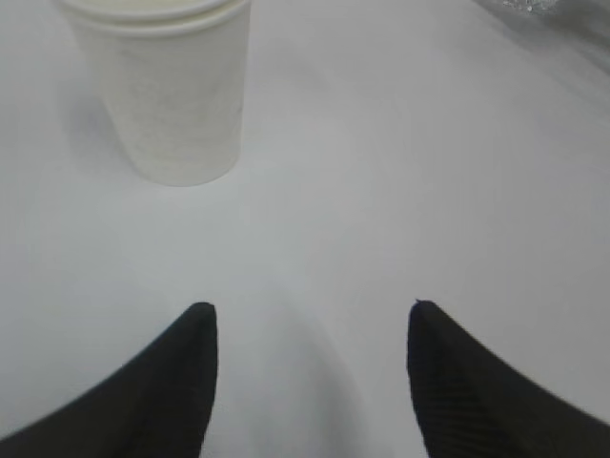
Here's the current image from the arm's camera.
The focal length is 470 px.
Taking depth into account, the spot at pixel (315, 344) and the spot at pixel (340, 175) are 8.6 cm apart.
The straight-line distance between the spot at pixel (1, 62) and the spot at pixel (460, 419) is 27.6 cm.
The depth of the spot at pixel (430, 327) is 10.1 cm.
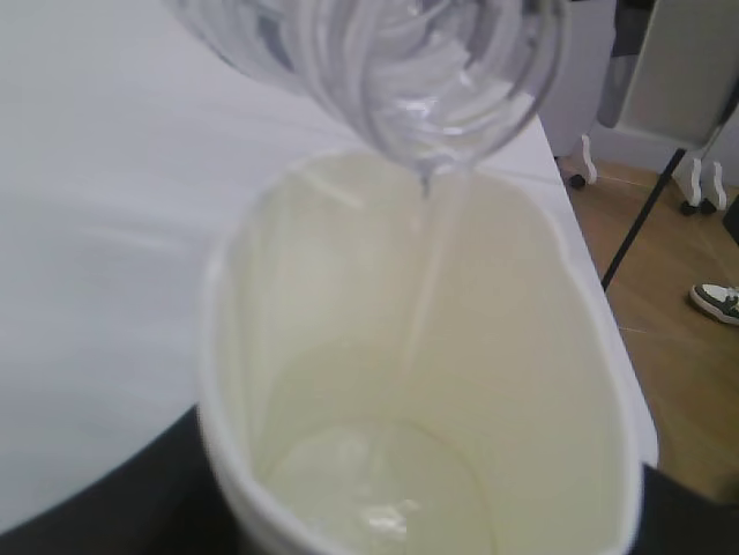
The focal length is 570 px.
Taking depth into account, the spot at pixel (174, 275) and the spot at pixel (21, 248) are 6.6 cm apart.
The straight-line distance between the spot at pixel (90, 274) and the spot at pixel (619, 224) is 184.0 cm.
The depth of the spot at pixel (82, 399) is 19.9 cm.
